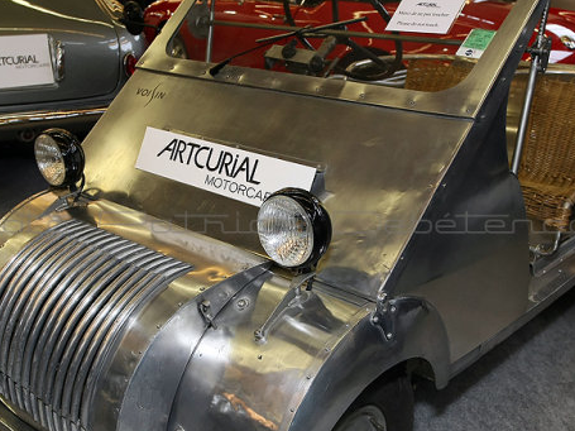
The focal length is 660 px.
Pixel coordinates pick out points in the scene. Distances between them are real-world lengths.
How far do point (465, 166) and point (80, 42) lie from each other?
306cm

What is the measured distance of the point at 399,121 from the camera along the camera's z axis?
5.80 feet

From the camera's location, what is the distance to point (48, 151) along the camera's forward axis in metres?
2.04

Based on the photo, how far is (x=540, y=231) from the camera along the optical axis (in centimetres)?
251

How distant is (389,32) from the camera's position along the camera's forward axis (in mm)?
2170

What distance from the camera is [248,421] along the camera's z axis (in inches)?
52.7

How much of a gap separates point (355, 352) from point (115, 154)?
118cm

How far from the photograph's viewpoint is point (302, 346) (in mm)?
1372

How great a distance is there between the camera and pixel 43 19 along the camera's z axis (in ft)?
13.4

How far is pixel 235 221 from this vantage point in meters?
1.83

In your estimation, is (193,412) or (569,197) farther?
(569,197)

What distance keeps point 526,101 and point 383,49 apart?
0.59 m

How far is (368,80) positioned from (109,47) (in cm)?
233

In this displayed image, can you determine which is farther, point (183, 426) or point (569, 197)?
point (569, 197)

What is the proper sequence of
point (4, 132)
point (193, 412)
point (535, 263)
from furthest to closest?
point (4, 132) → point (535, 263) → point (193, 412)

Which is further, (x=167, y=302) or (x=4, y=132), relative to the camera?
(x=4, y=132)

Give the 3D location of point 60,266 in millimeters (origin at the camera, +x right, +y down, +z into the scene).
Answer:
(-561, 125, 1646)

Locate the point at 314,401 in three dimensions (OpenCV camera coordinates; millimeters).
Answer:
(53, 372, 1318)

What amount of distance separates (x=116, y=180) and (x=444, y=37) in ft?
3.64

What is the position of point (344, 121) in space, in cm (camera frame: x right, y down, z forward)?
(16, -26, 185)

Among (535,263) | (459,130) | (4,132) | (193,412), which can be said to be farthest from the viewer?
(4,132)

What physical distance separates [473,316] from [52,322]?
1.10m

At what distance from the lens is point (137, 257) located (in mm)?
1621
